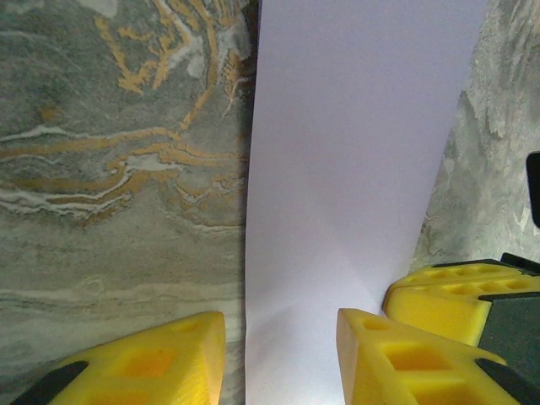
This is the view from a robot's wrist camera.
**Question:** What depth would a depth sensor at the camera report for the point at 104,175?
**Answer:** around 62 mm

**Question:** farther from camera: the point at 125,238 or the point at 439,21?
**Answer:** the point at 439,21

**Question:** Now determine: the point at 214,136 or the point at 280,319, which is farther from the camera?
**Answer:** the point at 280,319

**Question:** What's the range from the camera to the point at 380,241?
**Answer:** around 137 mm

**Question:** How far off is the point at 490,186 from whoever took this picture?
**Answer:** around 208 mm

